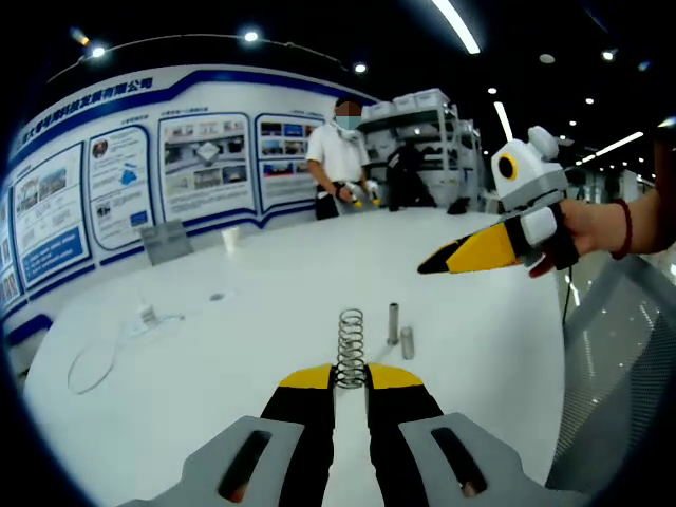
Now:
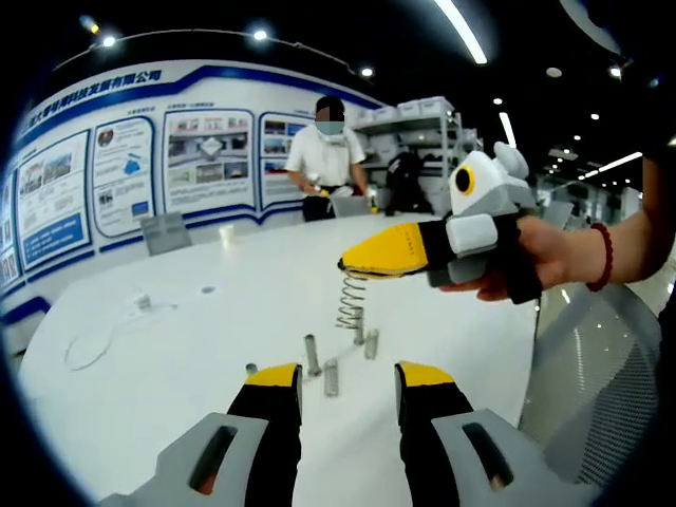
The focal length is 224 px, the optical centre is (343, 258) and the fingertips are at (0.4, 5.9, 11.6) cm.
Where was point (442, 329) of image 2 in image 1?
[475, 320]
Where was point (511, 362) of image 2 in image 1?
[546, 348]
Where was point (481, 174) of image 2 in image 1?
[521, 160]
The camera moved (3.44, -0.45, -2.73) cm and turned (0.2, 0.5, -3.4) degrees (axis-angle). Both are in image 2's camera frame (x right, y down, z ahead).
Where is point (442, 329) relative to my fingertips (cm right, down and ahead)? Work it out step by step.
Same point in image 1: (475, 320)
Lens distortion: too large to triangulate
Depth ≈ 32.2 cm
Right of the camera ≈ 15.7 cm
Down from the camera ≈ 11.3 cm
From the fingertips = (right, down, depth) - fingertips = (15.7, 11.3, 32.2) - (0.4, 5.9, 11.6) = (15.3, 5.4, 20.6) cm
If I closed now, would that point be between the fingertips? no
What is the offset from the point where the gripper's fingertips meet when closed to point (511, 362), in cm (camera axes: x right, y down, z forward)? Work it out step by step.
Same point in image 1: (546, 348)
Lens distortion: too large to triangulate
Depth ≈ 22.0 cm
Right of the camera ≈ 23.3 cm
Down from the camera ≈ 14.4 cm
From the fingertips = (right, down, depth) - fingertips = (23.3, 14.4, 22.0) - (0.4, 5.9, 11.6) = (22.9, 8.5, 10.4) cm
If I closed now, would that point be between the fingertips? no
